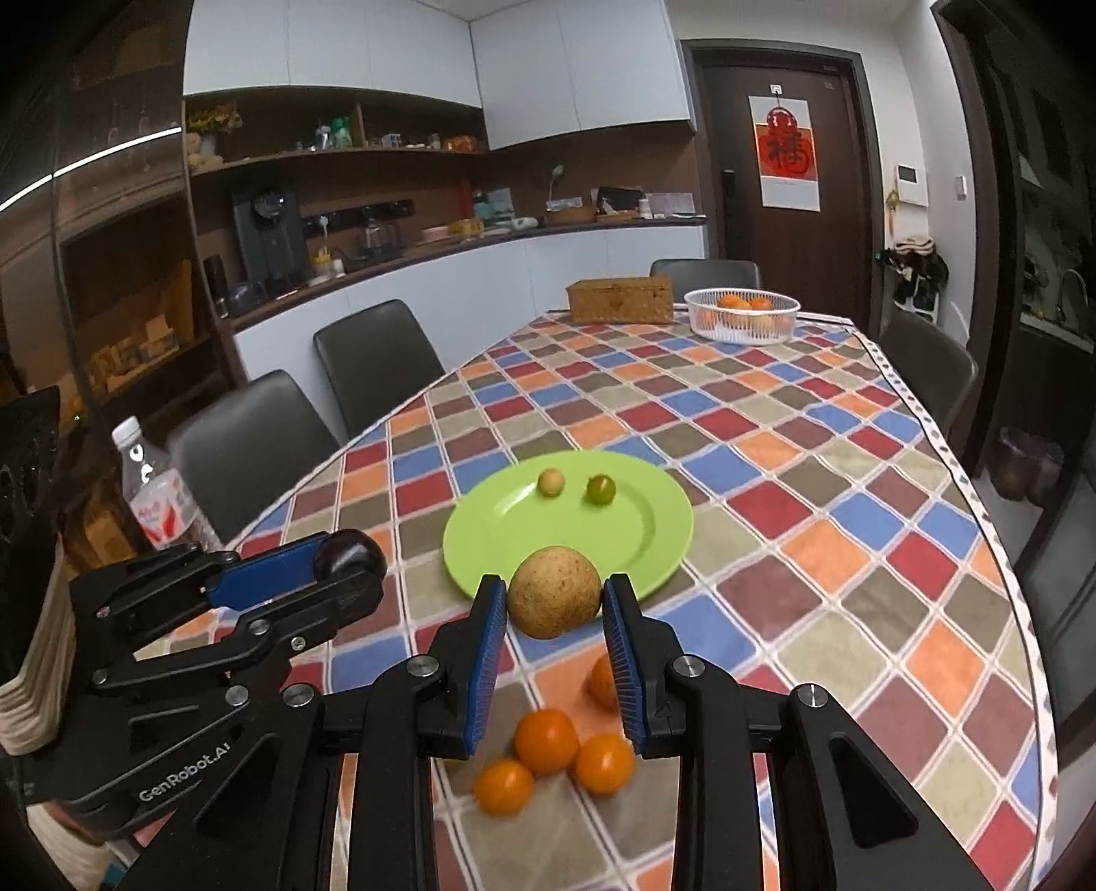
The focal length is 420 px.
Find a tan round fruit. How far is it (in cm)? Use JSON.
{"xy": [553, 595], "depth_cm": 11.5}
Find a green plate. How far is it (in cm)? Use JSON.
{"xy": [641, 536], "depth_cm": 35.5}
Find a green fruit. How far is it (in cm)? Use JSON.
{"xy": [599, 490], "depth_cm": 39.2}
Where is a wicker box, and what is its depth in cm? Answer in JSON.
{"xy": [644, 298], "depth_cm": 92.2}
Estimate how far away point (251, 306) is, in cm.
82.5
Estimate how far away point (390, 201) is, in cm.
156.5
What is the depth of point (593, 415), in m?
0.58
